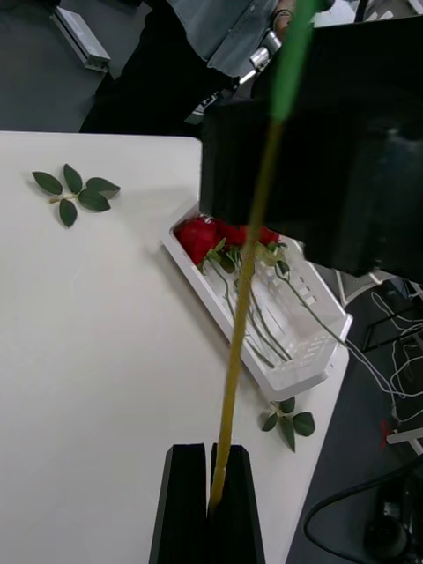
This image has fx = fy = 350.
1. Is it the case that the spot at pixel (269, 470) is closer to the camera than the spot at pixel (56, 38)? (yes/no)
yes
2. From where the camera stands, is the spot at pixel (231, 329) or the spot at pixel (69, 388) closer?
the spot at pixel (69, 388)
3. Report the depth value at the spot at pixel (168, 321).
approx. 0.54 m
4. Depth estimate for the spot at pixel (368, 392), please.
approx. 2.67 m
5. Along the viewing direction, how far away is the spot at pixel (184, 389)?
approx. 0.49 m
6. Please give distance of the spot at pixel (69, 388) from the spot at pixel (56, 38).
approx. 2.44 m
